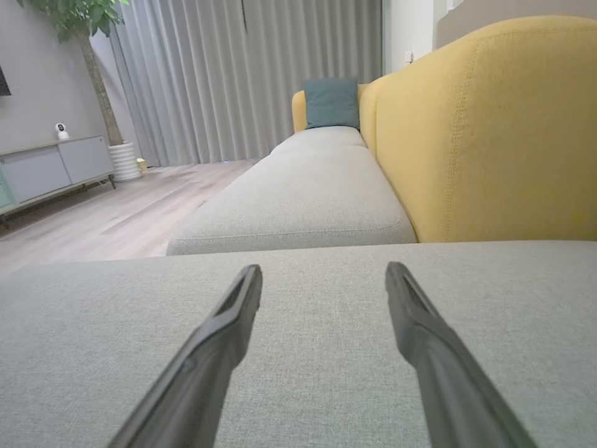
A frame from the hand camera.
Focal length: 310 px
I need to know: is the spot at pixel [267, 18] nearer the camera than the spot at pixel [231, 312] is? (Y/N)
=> N
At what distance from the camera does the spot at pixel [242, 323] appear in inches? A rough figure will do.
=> 3
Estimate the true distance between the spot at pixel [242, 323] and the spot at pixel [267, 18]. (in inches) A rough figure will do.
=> 155
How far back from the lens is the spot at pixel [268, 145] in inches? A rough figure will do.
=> 149
